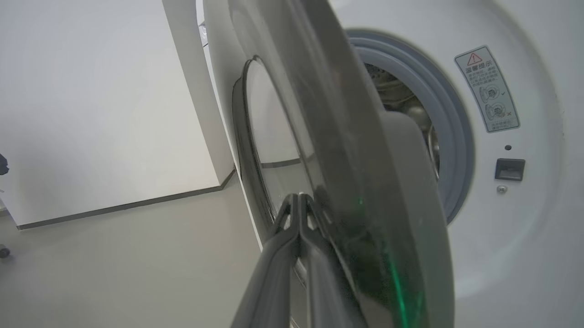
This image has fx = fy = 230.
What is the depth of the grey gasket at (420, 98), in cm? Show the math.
Physical size ~ 17.4 cm
Endpoints: (386, 35), (468, 188)
Size in the image = sqrt((468 - 386)**2 + (188 - 35)**2) = 174 px
Depth = focal length * physical size / size in the image = 230 * 17.4 / 174 = 23.0 cm
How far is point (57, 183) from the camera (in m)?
1.477
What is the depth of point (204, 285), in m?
0.744
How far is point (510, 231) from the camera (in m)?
0.208
